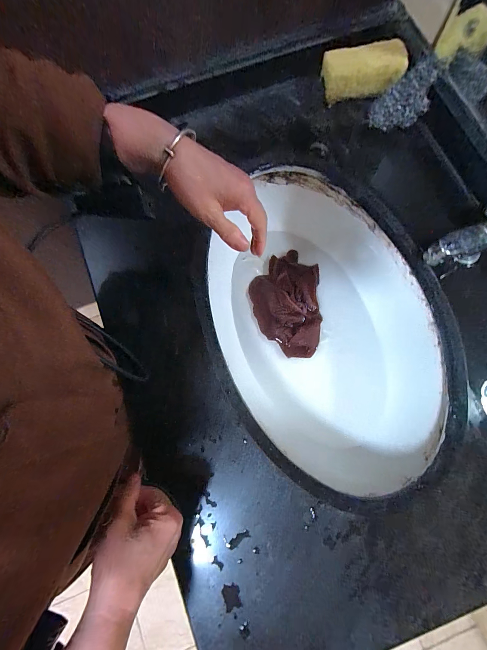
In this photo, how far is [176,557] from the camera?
31.8 centimetres

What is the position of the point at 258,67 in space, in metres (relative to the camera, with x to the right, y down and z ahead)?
(0.028, -0.411, 0.487)

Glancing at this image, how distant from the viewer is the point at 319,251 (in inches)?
21.79

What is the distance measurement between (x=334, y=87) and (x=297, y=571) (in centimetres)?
70.2

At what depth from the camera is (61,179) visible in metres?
0.285

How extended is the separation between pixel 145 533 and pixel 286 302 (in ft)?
1.294

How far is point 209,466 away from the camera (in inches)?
13.39

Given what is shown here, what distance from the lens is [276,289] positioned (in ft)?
1.724

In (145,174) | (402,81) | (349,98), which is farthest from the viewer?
(349,98)

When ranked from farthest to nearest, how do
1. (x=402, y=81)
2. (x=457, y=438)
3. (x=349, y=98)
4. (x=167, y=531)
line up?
(x=349, y=98) > (x=402, y=81) > (x=457, y=438) > (x=167, y=531)

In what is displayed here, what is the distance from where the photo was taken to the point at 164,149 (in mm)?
258

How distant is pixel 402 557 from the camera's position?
0.970 feet

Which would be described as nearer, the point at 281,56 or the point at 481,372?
the point at 481,372

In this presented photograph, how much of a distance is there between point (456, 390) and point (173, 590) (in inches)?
40.49

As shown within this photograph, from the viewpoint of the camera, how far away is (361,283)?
0.509 metres

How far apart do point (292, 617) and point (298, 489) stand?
0.131 m

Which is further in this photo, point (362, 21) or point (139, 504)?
point (362, 21)

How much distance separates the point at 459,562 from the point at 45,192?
1.931 feet

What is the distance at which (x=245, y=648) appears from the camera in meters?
0.281

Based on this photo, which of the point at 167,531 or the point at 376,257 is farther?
the point at 376,257

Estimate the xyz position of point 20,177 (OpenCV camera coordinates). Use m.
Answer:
(-0.201, -0.132, 0.277)

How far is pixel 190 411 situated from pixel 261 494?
0.444ft

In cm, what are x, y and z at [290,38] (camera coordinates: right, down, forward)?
(7.5, -43.3, 46.2)
